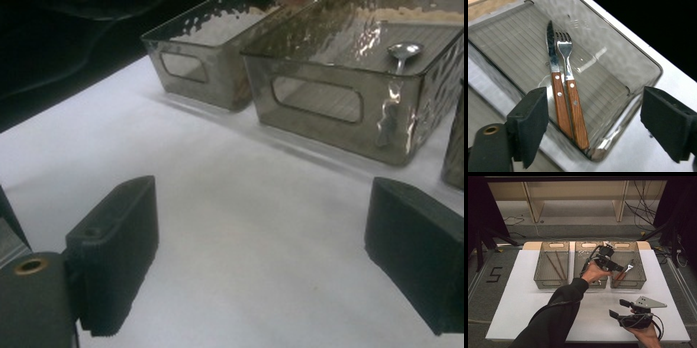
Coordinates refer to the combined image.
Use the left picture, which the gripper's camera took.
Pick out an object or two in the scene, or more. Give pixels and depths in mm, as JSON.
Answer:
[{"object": "spoon", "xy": [404, 53], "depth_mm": 348}]

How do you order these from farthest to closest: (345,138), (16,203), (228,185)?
1. (16,203)
2. (228,185)
3. (345,138)

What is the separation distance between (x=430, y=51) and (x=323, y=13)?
12.5cm

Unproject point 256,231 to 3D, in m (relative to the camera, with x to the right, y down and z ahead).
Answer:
(0.018, 0.042, 0.230)

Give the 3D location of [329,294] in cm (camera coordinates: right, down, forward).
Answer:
(5.8, 7.0, 18.4)

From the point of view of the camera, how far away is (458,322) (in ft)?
0.227

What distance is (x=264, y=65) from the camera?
266 mm

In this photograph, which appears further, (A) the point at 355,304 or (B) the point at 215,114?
(B) the point at 215,114

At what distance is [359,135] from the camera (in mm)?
240

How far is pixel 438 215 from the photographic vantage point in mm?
73

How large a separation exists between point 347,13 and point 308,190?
10.25 inches

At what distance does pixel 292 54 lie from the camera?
12.97 inches

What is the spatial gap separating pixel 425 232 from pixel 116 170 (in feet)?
1.007

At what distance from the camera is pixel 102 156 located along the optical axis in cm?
35.8

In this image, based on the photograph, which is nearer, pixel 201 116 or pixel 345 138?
pixel 345 138

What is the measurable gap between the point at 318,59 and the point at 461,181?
21.8 centimetres

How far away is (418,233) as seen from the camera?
0.247 ft

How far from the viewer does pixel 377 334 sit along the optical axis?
6.41 inches
